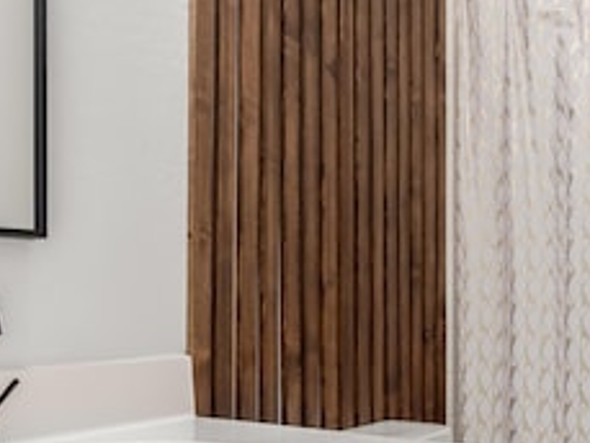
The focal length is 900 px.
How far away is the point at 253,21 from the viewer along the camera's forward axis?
5.19 ft

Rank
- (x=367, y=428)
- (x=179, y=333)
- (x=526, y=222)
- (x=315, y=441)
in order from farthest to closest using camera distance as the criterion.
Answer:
(x=526, y=222)
(x=367, y=428)
(x=179, y=333)
(x=315, y=441)

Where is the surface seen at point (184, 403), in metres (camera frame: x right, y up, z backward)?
(-0.17, -0.29, -1.41)

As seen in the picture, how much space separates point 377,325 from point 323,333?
191 mm

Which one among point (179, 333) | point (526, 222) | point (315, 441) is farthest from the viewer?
point (526, 222)

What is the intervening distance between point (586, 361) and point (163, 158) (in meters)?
1.19

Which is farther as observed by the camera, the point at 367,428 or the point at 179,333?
the point at 367,428

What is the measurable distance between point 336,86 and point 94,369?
753 mm

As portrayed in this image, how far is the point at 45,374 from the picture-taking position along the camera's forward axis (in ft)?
4.04

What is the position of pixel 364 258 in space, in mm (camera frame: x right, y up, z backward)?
(143, -78, -1804)

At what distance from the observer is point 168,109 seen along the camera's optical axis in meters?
1.46

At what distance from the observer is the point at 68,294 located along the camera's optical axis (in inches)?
51.4

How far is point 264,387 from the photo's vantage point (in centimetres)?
157

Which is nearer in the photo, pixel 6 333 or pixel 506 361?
pixel 6 333

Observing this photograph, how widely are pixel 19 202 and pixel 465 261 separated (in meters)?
1.33

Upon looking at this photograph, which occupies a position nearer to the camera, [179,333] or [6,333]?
[6,333]

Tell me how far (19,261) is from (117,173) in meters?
0.21

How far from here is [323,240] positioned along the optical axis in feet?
5.59

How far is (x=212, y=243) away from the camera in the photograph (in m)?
1.49

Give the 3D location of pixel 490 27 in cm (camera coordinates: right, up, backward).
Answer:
(50, 49, -229)

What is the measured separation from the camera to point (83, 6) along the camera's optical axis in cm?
136

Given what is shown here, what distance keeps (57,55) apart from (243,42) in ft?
1.17

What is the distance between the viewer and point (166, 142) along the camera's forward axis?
145cm
